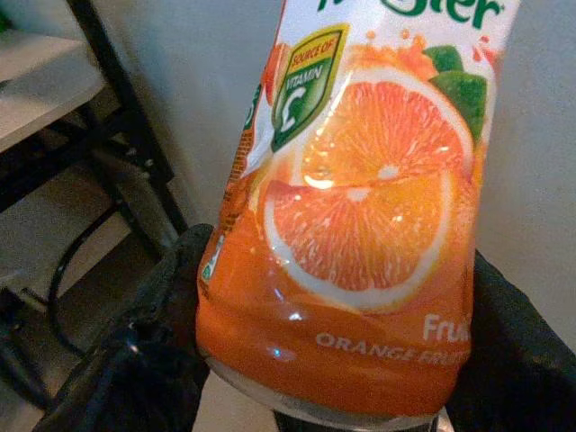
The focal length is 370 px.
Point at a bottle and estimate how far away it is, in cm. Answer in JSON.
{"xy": [351, 207], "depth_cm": 5.9}
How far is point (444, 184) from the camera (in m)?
0.06
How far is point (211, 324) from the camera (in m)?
0.06
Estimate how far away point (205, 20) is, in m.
0.37
